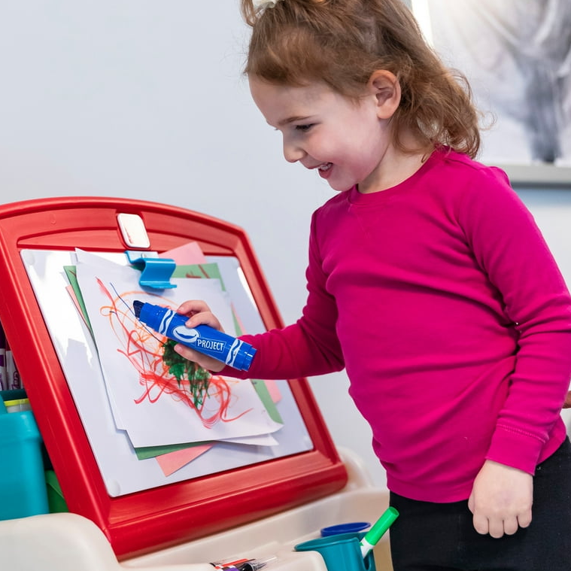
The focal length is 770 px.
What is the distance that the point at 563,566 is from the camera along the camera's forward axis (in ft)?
2.05

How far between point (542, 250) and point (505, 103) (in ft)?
3.22

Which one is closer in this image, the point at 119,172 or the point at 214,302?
the point at 214,302

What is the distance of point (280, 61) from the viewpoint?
64 centimetres

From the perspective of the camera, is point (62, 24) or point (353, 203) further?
point (62, 24)

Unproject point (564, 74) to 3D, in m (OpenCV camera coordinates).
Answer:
(0.58, -0.44, 1.60)

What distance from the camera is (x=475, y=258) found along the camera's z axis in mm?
651

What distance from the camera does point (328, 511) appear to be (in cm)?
84

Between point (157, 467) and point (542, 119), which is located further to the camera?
point (542, 119)

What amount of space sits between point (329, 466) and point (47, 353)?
0.35m

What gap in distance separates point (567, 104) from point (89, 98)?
103 cm

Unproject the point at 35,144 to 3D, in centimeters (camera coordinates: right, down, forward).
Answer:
(-31, -17, 94)

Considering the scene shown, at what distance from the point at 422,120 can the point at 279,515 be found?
16.2 inches

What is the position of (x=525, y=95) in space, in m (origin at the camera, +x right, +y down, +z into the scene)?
(0.48, -0.38, 1.54)

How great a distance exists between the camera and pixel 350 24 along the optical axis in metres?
0.66

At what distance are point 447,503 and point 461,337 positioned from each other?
0.47ft

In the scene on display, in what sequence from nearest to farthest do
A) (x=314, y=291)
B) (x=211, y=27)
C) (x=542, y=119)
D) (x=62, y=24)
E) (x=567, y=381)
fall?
(x=567, y=381), (x=314, y=291), (x=62, y=24), (x=211, y=27), (x=542, y=119)

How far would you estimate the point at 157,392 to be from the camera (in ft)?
2.40

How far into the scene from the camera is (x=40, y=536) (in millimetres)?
584

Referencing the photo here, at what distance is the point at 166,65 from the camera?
1.10 m

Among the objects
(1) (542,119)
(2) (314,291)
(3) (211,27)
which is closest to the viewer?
(2) (314,291)

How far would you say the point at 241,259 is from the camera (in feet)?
3.13

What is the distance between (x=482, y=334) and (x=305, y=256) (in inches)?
24.3
